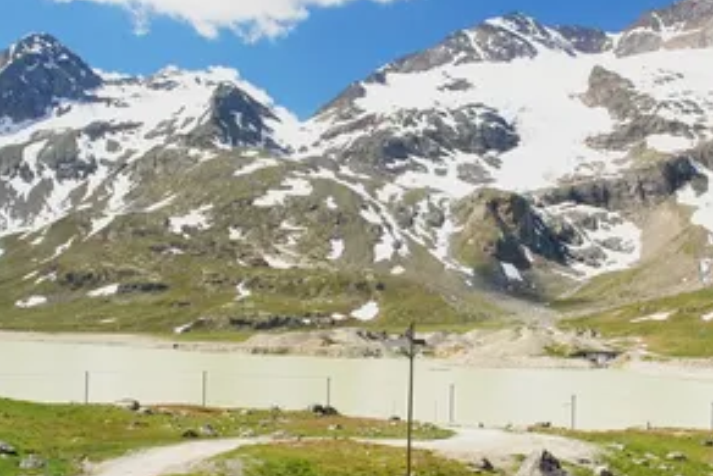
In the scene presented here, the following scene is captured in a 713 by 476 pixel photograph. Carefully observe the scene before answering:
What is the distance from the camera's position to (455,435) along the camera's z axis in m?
76.7

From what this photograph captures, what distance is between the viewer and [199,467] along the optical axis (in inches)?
2022

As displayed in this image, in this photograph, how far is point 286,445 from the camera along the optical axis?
6167cm

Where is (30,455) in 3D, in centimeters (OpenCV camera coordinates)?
(-2073, 1403, 5326)

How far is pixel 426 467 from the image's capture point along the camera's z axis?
183ft

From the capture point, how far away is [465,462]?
2344 inches

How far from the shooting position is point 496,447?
6751cm

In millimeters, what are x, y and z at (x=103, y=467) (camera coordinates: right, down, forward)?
(-15835, 14599, 52280)

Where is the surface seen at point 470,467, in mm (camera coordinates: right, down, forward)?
(8169, 16520, 57959)

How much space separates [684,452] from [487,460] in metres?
22.1

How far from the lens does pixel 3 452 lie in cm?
5271

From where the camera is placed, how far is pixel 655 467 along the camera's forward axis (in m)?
62.8

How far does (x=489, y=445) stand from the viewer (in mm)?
68966

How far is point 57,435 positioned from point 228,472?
21.8 metres
